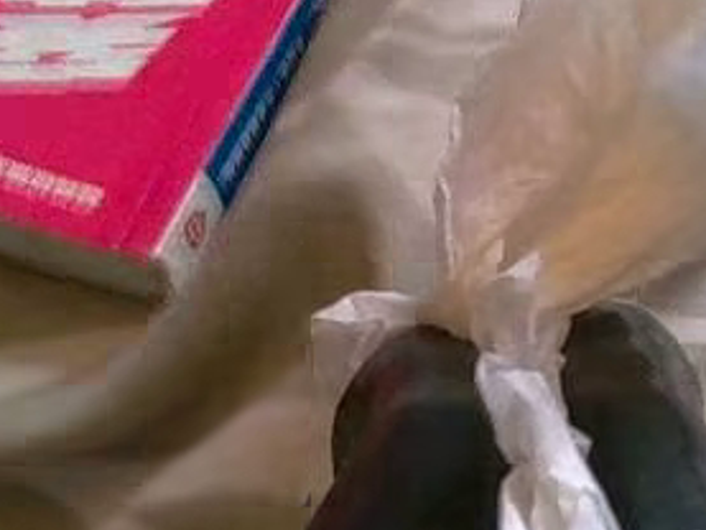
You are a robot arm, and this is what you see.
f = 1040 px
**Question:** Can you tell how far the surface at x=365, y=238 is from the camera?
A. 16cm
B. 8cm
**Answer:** A.

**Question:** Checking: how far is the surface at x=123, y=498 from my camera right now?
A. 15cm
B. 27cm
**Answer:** A.

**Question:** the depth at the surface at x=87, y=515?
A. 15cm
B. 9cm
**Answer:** A.

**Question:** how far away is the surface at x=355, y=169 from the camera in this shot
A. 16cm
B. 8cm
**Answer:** A.

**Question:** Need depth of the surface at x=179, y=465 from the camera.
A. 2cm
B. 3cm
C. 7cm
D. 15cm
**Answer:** D.

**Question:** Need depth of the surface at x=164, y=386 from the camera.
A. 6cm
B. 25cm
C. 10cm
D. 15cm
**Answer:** D.

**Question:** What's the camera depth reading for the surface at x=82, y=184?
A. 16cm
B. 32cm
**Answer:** A.

